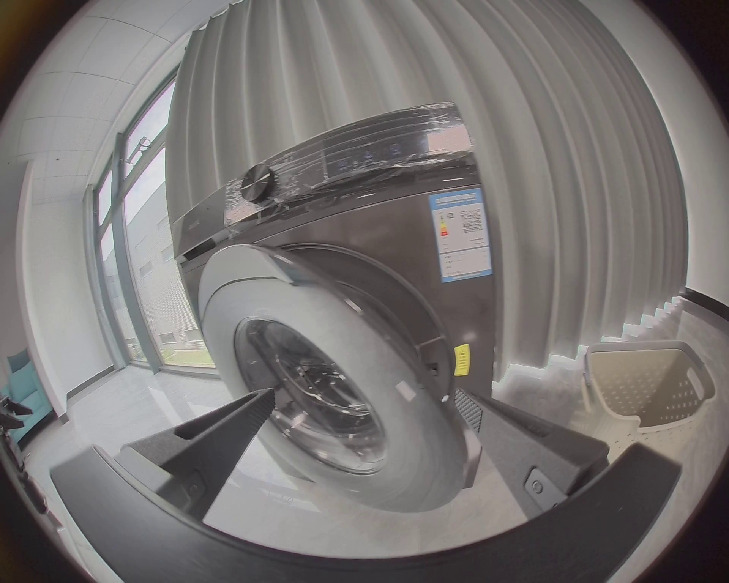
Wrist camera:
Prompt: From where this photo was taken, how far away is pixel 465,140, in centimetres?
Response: 18 centimetres.

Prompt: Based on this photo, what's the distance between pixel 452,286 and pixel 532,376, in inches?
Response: 34 inches.

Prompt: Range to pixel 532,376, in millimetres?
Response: 670 millimetres.

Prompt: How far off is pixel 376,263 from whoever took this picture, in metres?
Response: 0.25 metres.

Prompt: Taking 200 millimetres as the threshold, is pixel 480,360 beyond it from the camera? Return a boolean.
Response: True

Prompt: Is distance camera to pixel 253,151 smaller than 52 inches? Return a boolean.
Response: True

